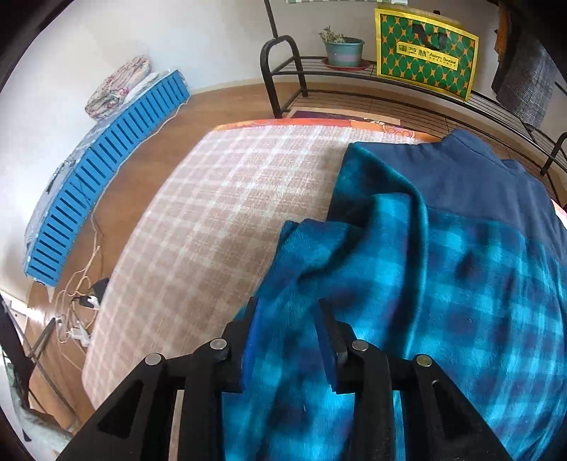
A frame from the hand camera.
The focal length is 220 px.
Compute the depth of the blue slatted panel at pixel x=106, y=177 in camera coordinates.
40.6 inches
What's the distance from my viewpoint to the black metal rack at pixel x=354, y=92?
33.4 inches
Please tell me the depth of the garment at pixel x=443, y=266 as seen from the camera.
6.5 inches
